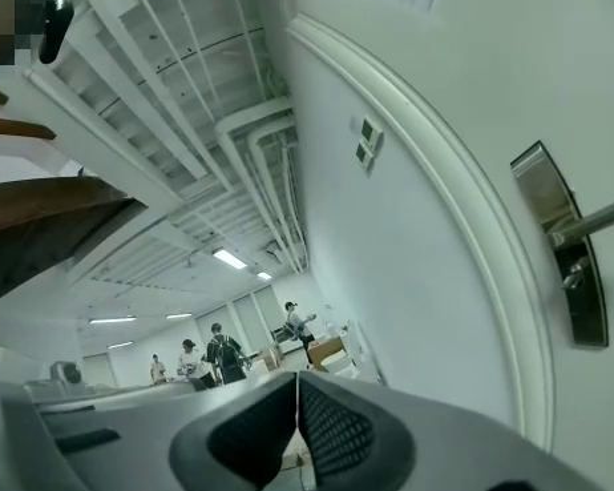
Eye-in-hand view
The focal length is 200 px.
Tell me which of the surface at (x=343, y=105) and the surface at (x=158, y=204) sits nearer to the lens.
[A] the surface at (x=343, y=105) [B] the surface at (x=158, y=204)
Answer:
A
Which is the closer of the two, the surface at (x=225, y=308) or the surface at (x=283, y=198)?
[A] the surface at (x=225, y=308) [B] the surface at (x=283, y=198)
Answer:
B
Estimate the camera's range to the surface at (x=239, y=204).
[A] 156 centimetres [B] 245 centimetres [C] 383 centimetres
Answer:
B
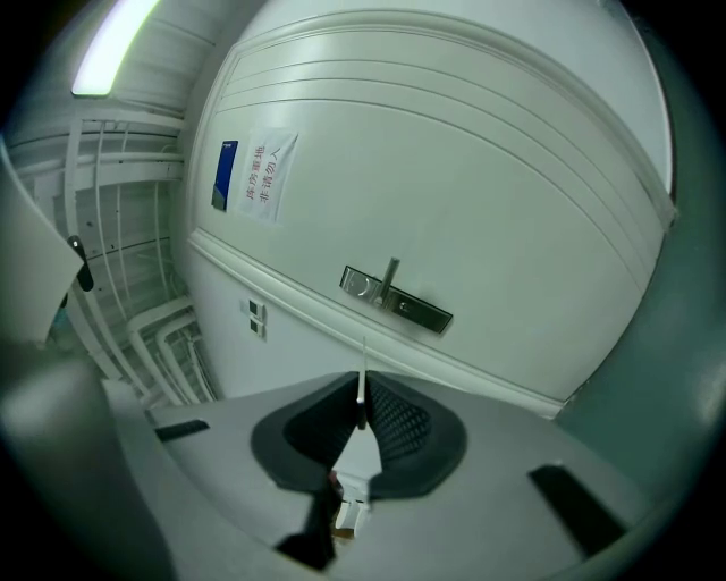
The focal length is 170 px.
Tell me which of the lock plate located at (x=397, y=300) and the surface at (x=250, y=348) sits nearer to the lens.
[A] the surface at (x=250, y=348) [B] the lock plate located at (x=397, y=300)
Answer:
B
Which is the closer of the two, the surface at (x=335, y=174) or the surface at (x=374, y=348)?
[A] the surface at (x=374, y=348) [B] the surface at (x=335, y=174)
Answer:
B
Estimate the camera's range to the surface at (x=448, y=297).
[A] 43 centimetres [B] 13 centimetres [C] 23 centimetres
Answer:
A
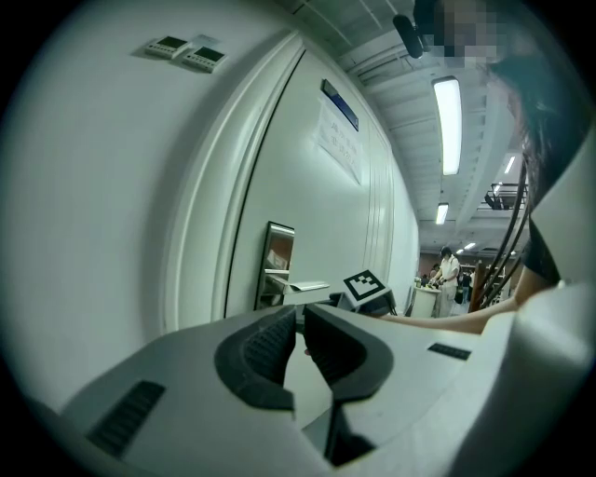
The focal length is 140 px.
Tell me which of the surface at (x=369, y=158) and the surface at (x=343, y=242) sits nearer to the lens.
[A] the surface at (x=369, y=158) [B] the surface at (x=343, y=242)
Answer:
B
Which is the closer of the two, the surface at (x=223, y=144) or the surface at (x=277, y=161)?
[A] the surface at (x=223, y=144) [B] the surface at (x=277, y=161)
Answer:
A
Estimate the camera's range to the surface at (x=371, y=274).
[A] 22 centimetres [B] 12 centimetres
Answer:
A
